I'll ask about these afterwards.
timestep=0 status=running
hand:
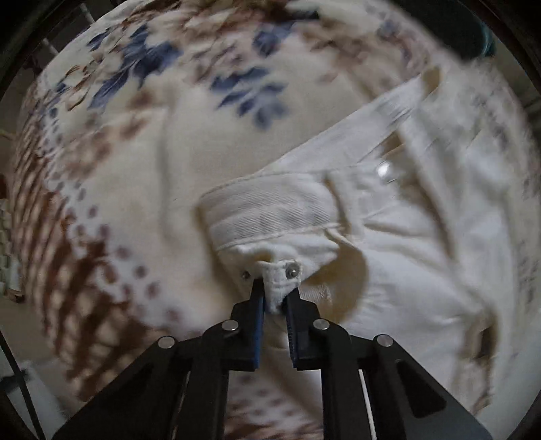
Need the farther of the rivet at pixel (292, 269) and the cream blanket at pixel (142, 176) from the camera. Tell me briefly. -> The cream blanket.
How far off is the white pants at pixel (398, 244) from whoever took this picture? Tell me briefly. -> Approximately 13.4 cm.
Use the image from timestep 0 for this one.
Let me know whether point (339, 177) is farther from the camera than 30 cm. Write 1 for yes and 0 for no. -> 0
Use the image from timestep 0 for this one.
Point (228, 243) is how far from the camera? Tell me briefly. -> 11.6 cm from the camera.
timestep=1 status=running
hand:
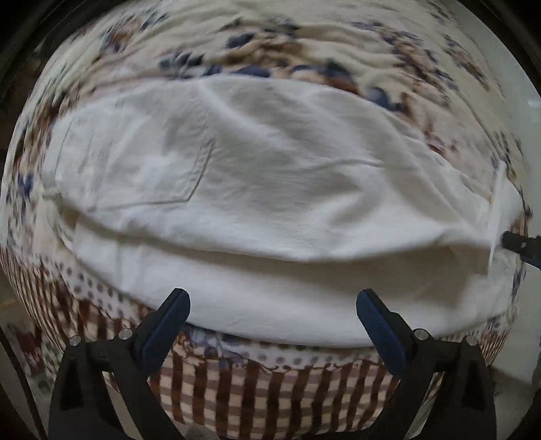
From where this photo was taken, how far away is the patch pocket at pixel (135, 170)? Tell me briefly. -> Looks like 19.6 cm.
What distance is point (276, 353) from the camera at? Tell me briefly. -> About 21.4 cm.
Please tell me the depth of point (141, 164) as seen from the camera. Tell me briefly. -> Estimated at 19.6 cm.
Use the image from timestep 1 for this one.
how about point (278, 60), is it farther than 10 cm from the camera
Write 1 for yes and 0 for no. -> 1
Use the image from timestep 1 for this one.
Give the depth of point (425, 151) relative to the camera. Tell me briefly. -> 20.5 cm.
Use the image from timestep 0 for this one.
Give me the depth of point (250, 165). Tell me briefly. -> That's 13.9 cm.
